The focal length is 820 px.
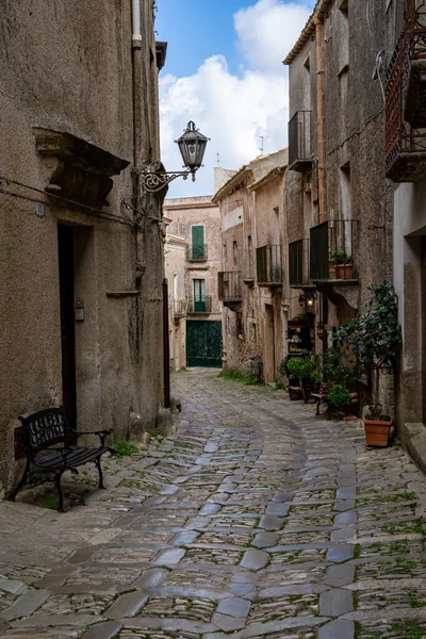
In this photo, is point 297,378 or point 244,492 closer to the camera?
point 244,492

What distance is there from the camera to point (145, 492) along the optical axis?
862cm

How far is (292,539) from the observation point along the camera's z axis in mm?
6707

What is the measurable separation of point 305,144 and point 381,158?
7576mm

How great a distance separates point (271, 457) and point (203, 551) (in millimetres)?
4457

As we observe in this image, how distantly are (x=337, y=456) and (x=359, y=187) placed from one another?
5.06 meters

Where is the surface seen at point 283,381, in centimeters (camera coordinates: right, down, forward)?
(197, 174, 2278)

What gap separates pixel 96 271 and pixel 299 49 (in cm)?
1233

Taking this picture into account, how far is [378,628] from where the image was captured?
4.41 metres

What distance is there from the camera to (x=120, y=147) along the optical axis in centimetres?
1132

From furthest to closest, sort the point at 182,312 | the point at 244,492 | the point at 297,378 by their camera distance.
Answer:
the point at 182,312
the point at 297,378
the point at 244,492

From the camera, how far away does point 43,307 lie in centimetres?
849

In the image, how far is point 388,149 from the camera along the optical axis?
361 inches

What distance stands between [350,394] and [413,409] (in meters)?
3.81

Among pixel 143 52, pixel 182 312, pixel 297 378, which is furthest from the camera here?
pixel 182 312

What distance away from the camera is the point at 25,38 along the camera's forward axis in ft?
26.6

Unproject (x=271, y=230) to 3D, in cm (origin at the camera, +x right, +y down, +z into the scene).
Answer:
(180, -276, 2541)

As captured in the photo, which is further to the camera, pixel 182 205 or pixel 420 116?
pixel 182 205

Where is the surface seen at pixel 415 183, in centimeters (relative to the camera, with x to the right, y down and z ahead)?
(227, -152, 916)

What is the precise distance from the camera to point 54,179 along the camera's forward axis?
28.2 ft

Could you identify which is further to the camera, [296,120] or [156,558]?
[296,120]

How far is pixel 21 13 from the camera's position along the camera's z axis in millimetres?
8055

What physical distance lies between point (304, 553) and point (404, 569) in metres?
1.00
